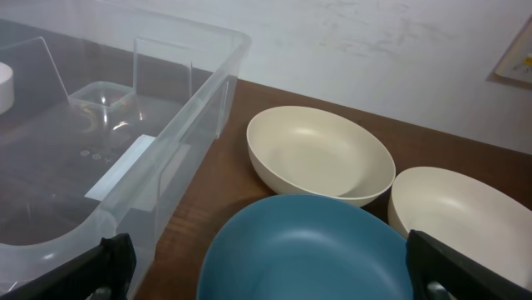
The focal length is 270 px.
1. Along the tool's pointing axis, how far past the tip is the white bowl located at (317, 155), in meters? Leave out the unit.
0.316
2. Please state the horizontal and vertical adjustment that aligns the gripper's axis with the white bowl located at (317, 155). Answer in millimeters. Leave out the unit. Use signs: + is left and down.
-83, 117
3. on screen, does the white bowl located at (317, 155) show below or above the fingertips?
above
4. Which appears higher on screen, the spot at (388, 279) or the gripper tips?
the gripper tips
